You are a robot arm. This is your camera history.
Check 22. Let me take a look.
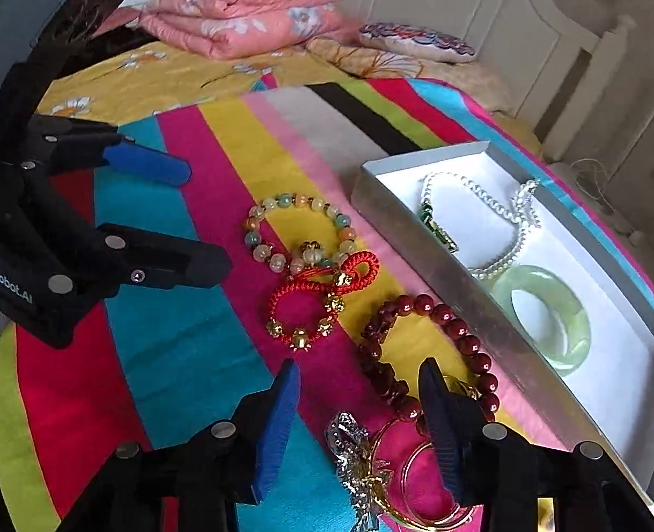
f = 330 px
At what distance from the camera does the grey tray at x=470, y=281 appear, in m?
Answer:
Around 0.16 meters.
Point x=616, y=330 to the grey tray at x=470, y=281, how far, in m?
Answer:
0.17 meters
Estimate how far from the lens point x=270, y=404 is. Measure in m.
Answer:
It's 0.09 meters away.
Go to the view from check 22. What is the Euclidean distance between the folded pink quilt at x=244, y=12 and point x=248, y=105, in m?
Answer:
They're about 0.75 meters apart.
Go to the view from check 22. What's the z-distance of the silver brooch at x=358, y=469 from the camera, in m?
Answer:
Estimated at 0.11 meters.
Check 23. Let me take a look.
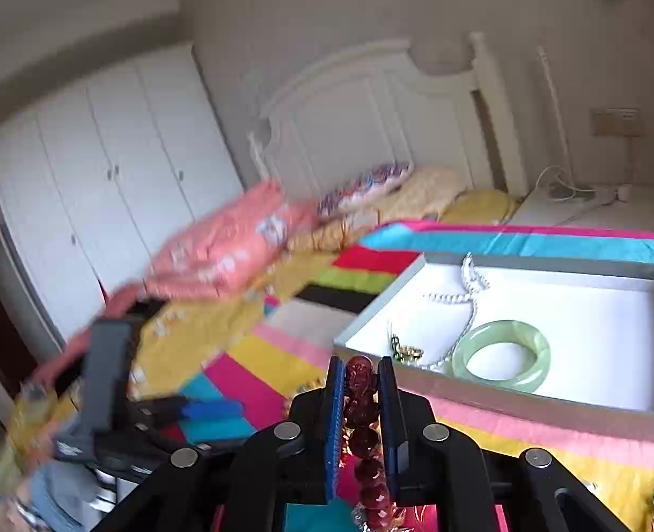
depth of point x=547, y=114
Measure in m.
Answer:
Its depth is about 0.78 meters.
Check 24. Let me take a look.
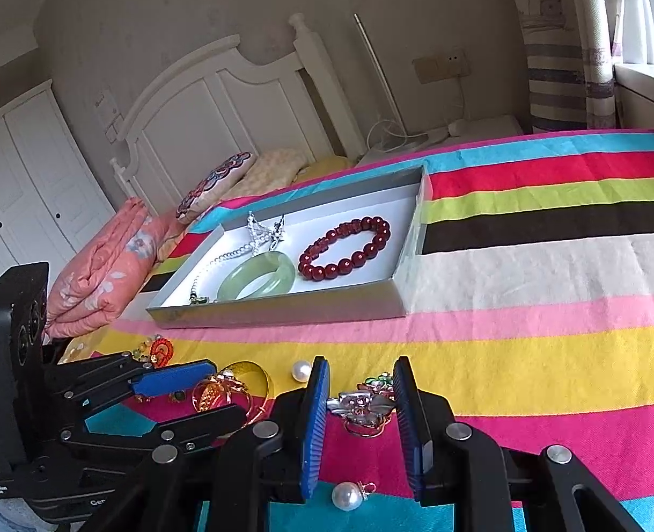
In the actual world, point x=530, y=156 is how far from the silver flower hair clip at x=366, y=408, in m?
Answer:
Looks like 0.32 meters.
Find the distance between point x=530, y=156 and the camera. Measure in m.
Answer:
Roughly 0.29 meters.
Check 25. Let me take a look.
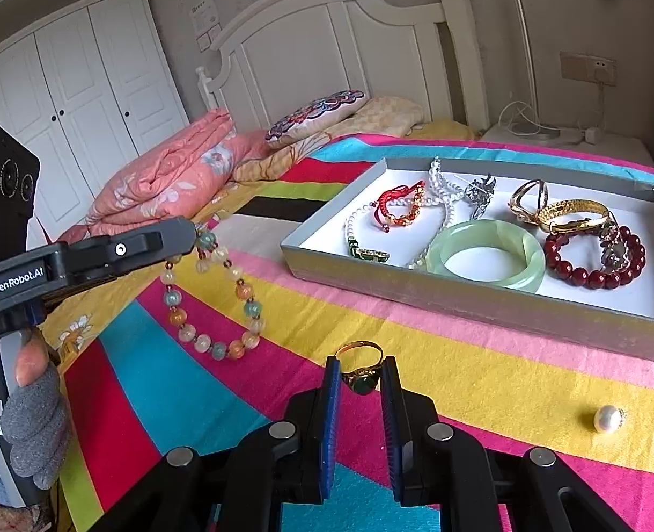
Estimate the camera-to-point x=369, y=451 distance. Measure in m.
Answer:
I'd estimate 0.13 meters.
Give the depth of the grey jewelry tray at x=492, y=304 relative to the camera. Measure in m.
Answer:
About 0.15 meters from the camera.
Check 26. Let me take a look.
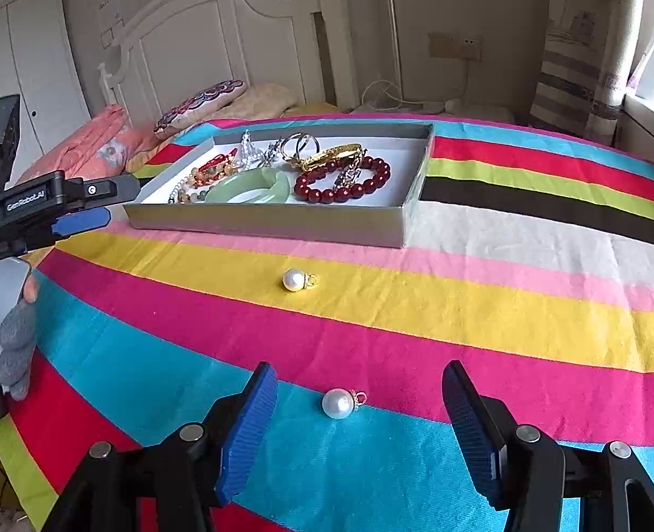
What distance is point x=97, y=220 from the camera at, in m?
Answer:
Somewhere near 0.24 meters.
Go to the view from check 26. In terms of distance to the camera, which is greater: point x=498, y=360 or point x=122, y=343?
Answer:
Point x=122, y=343 lies farther out.
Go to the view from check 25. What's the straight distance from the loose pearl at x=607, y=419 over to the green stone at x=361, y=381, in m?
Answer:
That's roughly 0.11 meters.
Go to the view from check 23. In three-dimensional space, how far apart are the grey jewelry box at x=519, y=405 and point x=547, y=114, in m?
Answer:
Just about 1.00 meters.
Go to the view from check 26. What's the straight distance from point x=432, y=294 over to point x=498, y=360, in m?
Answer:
My estimate is 0.05 meters.
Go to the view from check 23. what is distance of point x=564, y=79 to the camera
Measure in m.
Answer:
The depth is 0.67 meters.
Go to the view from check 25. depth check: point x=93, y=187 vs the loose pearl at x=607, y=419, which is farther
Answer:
I'd go with point x=93, y=187.
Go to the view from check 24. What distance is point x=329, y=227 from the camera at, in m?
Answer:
That's 0.34 meters.
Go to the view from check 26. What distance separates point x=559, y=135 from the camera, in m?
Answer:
Somewhere near 0.33 meters.
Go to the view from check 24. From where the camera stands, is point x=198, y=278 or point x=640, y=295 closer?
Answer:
It looks like point x=640, y=295 is nearer.
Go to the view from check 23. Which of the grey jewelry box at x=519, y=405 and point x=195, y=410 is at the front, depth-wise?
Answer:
That's the grey jewelry box at x=519, y=405.
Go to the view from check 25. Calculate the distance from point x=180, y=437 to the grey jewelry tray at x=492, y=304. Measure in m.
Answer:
approx 0.20 meters
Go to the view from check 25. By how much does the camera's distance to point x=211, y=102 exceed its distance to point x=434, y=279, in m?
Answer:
Approximately 1.53 meters.
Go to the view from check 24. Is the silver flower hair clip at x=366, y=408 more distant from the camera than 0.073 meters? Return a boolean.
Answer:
True
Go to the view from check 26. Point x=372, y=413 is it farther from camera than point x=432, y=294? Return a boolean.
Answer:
False
